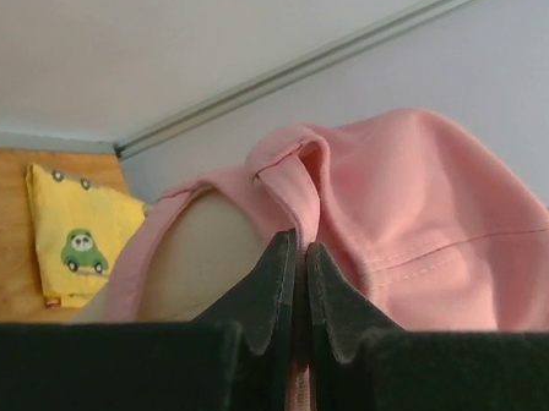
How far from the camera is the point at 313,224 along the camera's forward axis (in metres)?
0.147

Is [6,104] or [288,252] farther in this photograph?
[6,104]

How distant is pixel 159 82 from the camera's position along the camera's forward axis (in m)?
0.675

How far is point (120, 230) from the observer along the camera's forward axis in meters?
0.754

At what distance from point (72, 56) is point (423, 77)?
519 mm

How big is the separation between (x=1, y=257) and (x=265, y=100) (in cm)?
46.8

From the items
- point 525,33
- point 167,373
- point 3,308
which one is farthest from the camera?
point 525,33

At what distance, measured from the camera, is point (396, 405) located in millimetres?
31

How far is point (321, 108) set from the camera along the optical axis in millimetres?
805

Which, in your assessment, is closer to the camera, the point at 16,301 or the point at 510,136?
the point at 16,301

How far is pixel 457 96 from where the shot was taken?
2.440 feet

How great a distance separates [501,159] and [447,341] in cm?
78.4

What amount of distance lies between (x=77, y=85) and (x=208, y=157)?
1.015 feet

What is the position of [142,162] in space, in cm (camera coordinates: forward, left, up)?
(90.2, 24.4, 8.1)

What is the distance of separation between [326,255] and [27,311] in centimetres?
53.2

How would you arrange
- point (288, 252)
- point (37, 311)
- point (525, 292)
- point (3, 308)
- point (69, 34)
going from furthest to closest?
1. point (37, 311)
2. point (3, 308)
3. point (69, 34)
4. point (525, 292)
5. point (288, 252)

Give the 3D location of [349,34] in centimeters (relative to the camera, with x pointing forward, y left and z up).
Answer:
(76.0, -12.2, 27.7)

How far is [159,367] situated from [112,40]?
536 mm

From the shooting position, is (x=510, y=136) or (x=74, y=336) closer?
(x=74, y=336)

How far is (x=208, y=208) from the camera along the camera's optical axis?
0.167 meters

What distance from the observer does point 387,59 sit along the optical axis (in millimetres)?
769

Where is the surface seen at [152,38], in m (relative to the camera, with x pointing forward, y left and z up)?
(0.539, 0.137, 0.188)

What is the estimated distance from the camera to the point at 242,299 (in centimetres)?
9.4
